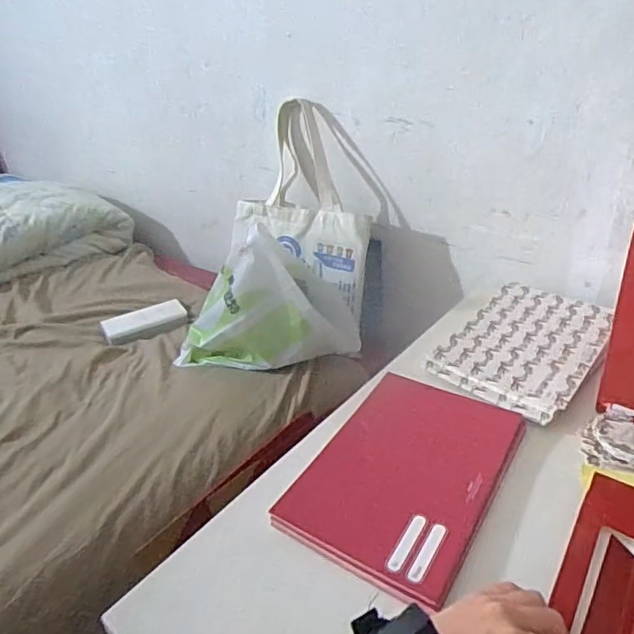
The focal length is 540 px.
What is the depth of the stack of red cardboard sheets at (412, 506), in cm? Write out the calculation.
Opposite edges: (438, 388), (353, 573)
Physical size ≈ 22.0 cm
Size in pixels = √((438 - 353)² + (573 - 388)²) = 204 px
Distance = focal length × physical size / size in pixels = 540 × 22.0 / 204 = 58.2 cm
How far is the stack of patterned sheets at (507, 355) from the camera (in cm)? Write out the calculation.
Opposite edges: (438, 345), (572, 401)
Physical size ≈ 20.4 cm
Size in pixels = √((572 - 438)² + (401 - 345)²) = 145 px
Distance = focal length × physical size / size in pixels = 540 × 20.4 / 145 = 76.0 cm
